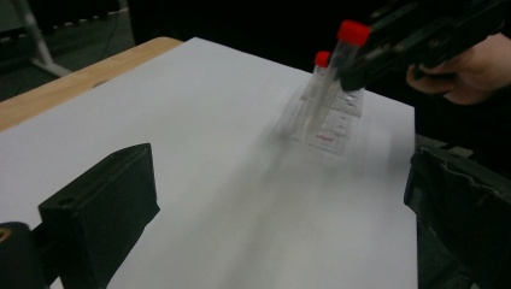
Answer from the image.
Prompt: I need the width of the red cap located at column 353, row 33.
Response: around 2.0 cm

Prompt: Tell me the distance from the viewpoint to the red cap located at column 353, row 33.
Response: around 19.0 cm

